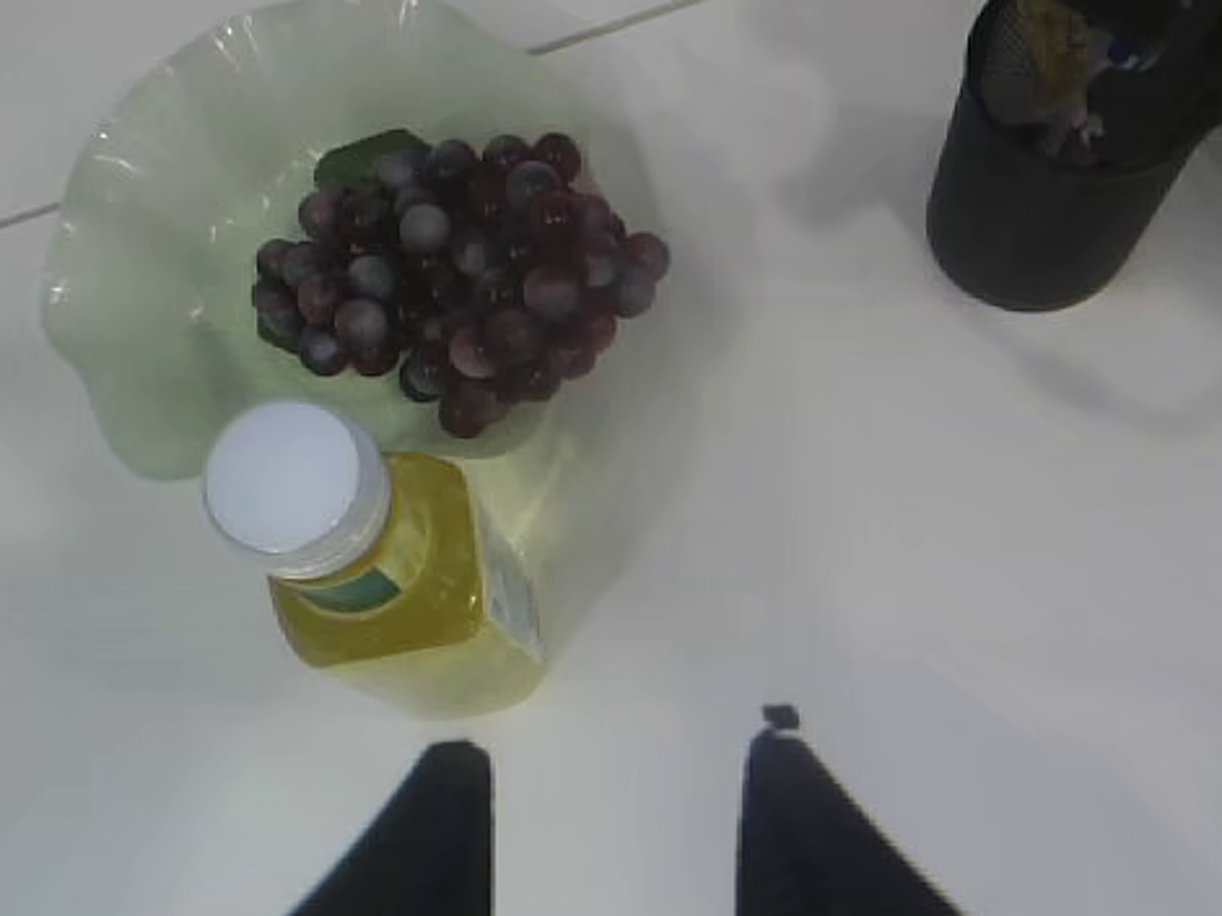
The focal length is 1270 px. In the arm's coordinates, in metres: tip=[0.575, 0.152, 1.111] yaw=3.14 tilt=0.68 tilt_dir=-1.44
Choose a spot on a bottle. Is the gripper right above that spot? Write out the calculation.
Bottle: pixel (400, 598)
Spot straight below the gripper: (706, 890)
Gap right in the image ≈ -0.078 m
Gap up in the image ≈ 0.074 m
Image right, in the arm's axes = (cos(yaw), sin(yaw)) = (cos(3.14), sin(3.14)) = (-1.000, 0.002)
Image up, in the arm's axes = (-sin(yaw), cos(yaw)) = (-0.002, -1.000)
Move = gap right · image right + gap up · image up = -0.078 · (-1.000, 0.002) + 0.074 · (-0.002, -1.000) = (0.078, -0.074) m
Target = tip + move = (0.575, 0.152) + (0.078, -0.074) = (0.653, 0.078) m
Distance to move = √(0.078² + (-0.074)²) = 0.108 m
Lined up (within 0.02 m)? 0.108 ≥ 0.02, so no
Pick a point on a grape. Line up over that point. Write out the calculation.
Grape: pixel (556, 146)
Spot straight below the gripper: (706, 890)
Gap right in the image ≈ -0.047 m
Gap up in the image ≈ 0.254 m
Image right, in the arm's axes = (cos(yaw), sin(yaw)) = (cos(3.14), sin(3.14)) = (-1.000, 0.002)
Image up, in the arm's axes = (-sin(yaw), cos(yaw)) = (-0.002, -1.000)
Move = gap right · image right + gap up · image up = -0.047 · (-1.000, 0.002) + 0.254 · (-0.002, -1.000) = (0.046, -0.254) m
Target = tip + move = (0.575, 0.152) + (0.046, -0.254) = (0.621, -0.102) m
Distance to move = √(0.046² + (-0.254)²) = 0.258 m
Lined up already (within 0.02 m)? 0.258 ≥ 0.02, so no
